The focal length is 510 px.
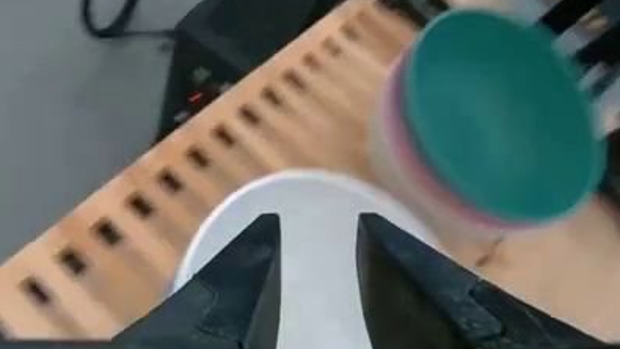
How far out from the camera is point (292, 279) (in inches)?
10.34

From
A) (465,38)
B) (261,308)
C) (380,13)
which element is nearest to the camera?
(261,308)

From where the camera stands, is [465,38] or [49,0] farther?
[49,0]

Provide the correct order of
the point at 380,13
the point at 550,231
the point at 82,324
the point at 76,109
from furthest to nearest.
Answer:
the point at 76,109 > the point at 550,231 > the point at 380,13 > the point at 82,324

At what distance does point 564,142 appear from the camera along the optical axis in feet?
1.170

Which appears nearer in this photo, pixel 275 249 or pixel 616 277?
pixel 275 249

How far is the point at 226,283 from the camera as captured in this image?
73 mm

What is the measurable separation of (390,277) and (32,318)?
269 millimetres

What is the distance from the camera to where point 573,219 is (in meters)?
0.689

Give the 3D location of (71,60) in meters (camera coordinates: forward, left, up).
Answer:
(1.408, 0.689, 0.328)

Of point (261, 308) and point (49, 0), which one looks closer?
point (261, 308)

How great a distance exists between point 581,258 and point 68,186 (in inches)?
45.22

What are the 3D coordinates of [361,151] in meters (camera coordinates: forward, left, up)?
(0.403, -0.040, 0.018)

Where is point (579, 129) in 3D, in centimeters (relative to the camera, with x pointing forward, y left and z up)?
(35.3, -18.2, 3.1)

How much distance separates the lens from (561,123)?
1.184ft

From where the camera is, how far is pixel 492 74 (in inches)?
14.66

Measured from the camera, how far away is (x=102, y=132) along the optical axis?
1.362 m

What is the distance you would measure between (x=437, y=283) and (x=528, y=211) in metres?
0.276

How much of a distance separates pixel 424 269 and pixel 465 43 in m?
0.305

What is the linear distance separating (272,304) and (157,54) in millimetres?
1546

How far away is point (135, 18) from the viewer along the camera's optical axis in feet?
5.041

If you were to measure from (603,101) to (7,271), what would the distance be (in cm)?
82.4

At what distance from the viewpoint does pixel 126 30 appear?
1.494 meters
